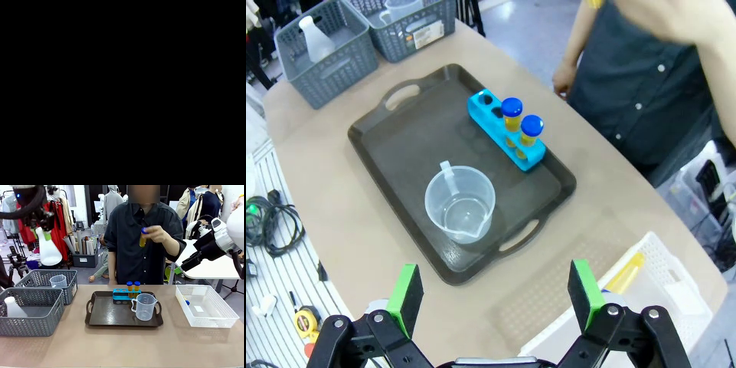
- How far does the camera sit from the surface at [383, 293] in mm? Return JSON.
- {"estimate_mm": 433}
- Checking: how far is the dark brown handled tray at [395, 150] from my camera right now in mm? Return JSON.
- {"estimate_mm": 527}
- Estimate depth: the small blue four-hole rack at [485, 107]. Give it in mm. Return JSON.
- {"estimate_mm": 494}
